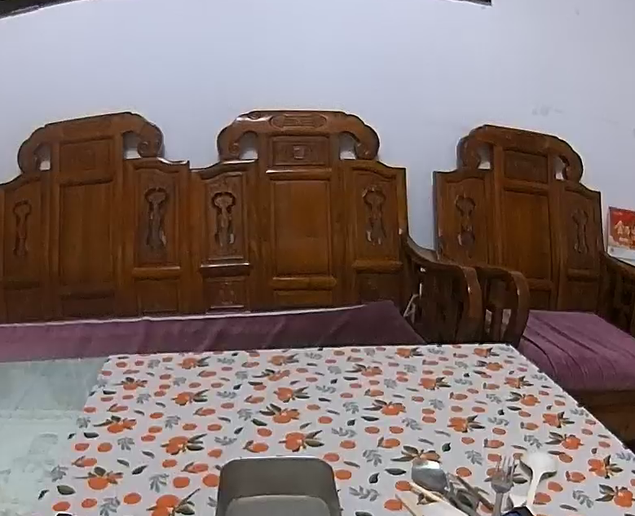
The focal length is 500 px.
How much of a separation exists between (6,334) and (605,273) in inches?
83.20

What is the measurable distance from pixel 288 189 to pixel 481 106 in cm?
76.4

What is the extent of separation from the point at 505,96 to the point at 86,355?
5.362ft

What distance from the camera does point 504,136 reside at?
1699mm

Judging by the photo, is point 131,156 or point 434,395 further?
point 131,156

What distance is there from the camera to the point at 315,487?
0.520 meters

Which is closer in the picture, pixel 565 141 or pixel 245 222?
pixel 245 222

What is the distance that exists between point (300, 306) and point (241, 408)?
879 mm

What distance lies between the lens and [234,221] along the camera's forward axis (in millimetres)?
1609

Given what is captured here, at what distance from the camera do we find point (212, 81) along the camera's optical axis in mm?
1602

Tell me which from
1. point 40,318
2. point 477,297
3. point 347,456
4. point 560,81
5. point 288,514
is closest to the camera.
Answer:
point 288,514

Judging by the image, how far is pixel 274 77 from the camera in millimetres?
1623

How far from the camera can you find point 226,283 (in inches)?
62.47

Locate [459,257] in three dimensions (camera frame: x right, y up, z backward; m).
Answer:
(0.487, 0.016, -1.691)

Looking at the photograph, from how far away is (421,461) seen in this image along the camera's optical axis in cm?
58.2

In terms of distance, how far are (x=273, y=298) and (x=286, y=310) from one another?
2.51 inches

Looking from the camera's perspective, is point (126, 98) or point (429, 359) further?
point (126, 98)

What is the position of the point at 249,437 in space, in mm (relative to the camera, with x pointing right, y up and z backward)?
(-93, -245, -654)

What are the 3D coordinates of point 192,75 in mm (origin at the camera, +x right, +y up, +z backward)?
(-403, 635, -1590)

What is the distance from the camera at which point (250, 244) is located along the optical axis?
160.8 cm

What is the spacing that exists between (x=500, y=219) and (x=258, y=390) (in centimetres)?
123.6

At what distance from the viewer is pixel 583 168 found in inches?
69.33

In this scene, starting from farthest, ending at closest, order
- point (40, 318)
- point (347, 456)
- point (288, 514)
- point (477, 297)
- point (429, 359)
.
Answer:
point (40, 318)
point (477, 297)
point (429, 359)
point (347, 456)
point (288, 514)
